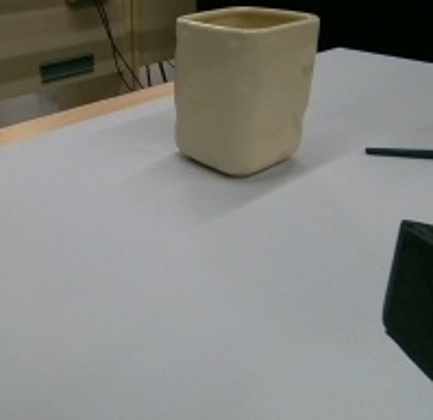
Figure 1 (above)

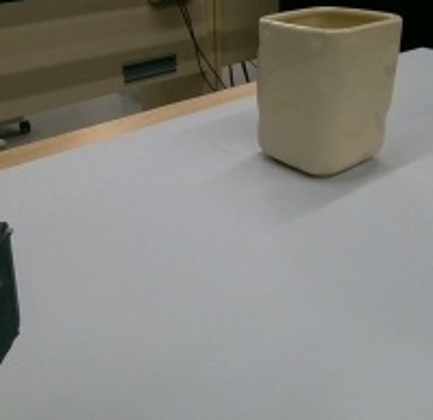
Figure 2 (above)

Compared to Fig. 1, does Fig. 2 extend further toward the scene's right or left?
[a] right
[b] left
b
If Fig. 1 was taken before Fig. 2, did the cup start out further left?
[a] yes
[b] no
a
